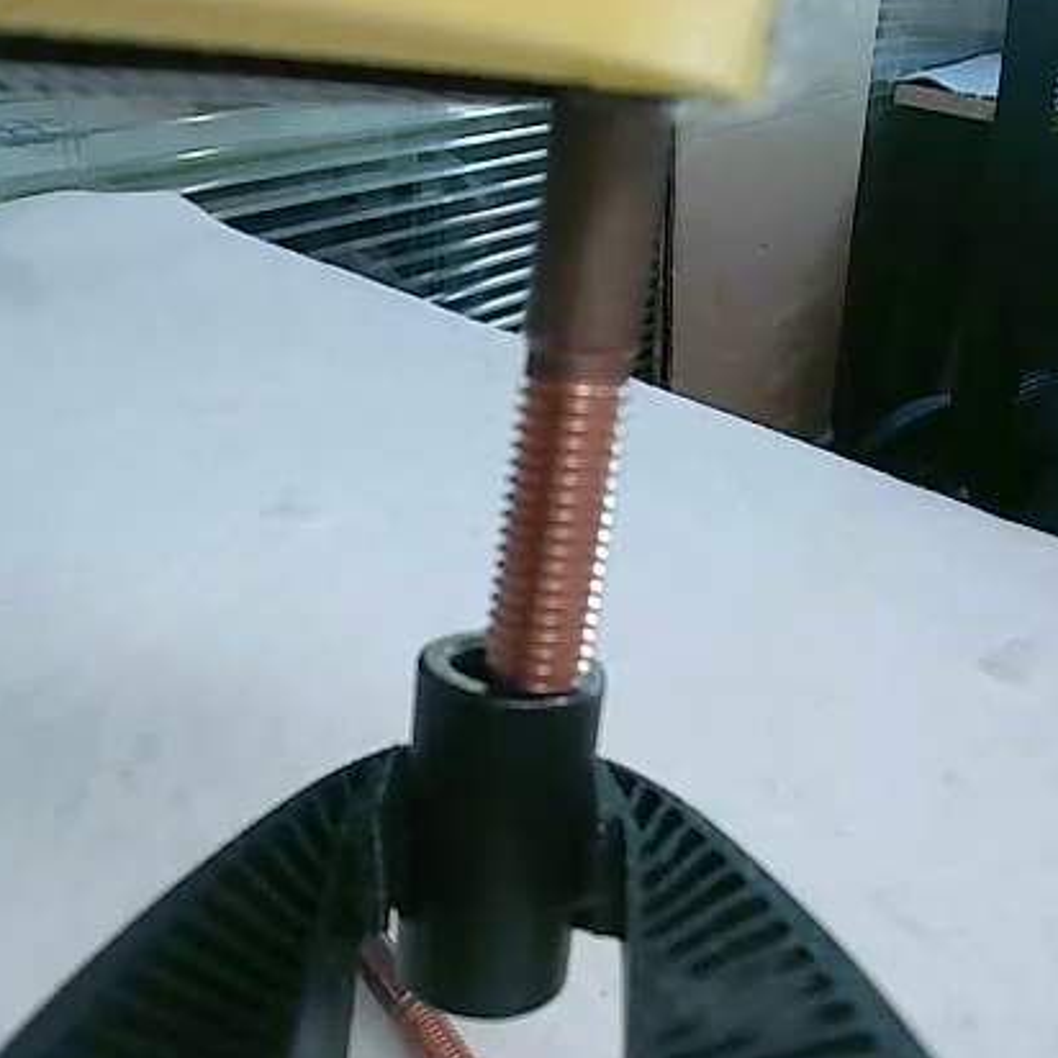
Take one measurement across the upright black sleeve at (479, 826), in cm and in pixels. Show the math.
Physical size ≈ 2.2 cm
Opposite edges: (391, 811), (596, 846)
Size in the image = √((596 - 391)² + (846 - 811)²) = 208 px
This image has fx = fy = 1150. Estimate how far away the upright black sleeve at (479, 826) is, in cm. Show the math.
Distance = focal length · physical size / size in the image = 1150 · 2.2 / 208 = 12.2 cm
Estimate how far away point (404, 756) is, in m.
0.13
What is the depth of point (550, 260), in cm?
11.1
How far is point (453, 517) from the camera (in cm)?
43.6
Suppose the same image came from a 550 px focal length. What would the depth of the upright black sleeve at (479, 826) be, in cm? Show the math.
Distance = focal length · physical size / size in the image = 550 · 2.2 / 208 = 5.8 cm
